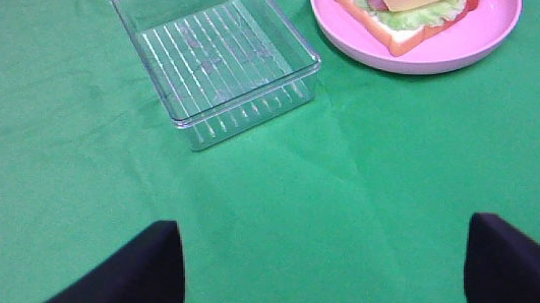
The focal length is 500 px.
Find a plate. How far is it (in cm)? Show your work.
Location: (471, 40)
Edge pixels: (311, 2), (521, 2)
Size in the image = 521 - 311 = 210 px
Real size ≈ 20.6 cm
Distance from the camera = focal length * real size / size in the image = 500 * 20.6 / 210 = 49.0 cm
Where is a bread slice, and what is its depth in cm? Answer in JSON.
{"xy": [399, 41], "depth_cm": 48.0}
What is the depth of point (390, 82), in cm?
47.4
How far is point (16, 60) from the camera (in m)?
0.51
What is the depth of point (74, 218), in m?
0.40
